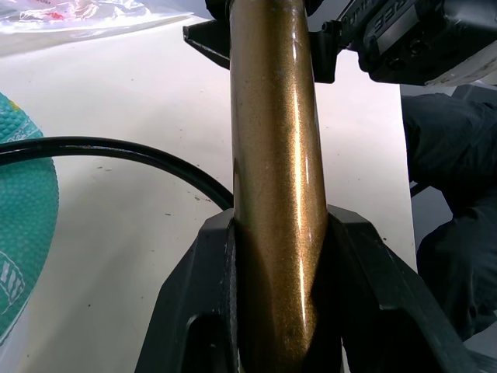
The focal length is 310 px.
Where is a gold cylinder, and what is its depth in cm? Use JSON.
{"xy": [280, 202], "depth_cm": 7.3}
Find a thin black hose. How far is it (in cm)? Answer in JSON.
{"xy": [14, 151], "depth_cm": 11.1}
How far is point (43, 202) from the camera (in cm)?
12.4
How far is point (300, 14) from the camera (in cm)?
9.0
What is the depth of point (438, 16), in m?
0.10
